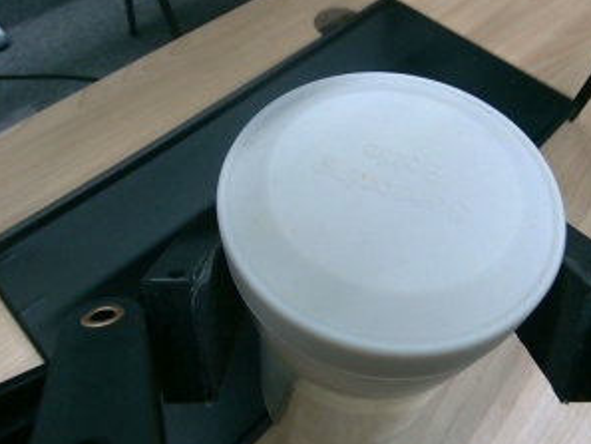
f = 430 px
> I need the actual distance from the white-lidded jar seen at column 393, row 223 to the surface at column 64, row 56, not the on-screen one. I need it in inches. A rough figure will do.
77 inches
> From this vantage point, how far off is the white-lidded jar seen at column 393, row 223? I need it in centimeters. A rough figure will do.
8 centimeters
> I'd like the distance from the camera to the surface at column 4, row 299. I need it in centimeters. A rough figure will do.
29 centimeters
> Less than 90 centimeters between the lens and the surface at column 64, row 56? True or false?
False
